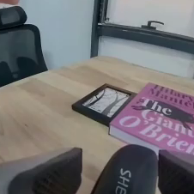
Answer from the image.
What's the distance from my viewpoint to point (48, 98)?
About 356 millimetres
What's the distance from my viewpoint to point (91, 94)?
About 354 millimetres
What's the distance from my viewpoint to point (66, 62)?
About 1086 millimetres
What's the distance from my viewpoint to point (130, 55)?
About 1050 millimetres
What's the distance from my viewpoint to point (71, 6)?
About 826 millimetres
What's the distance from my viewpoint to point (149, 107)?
About 278 millimetres
